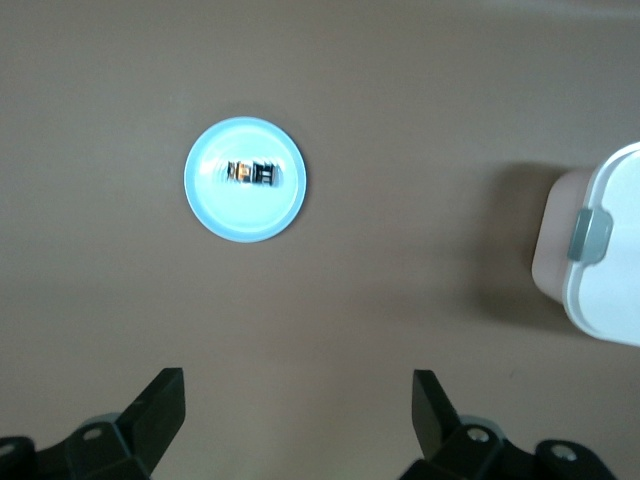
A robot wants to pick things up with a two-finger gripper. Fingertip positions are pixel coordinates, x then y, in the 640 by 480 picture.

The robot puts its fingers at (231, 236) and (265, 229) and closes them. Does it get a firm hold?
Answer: No

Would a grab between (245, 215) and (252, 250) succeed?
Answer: Yes

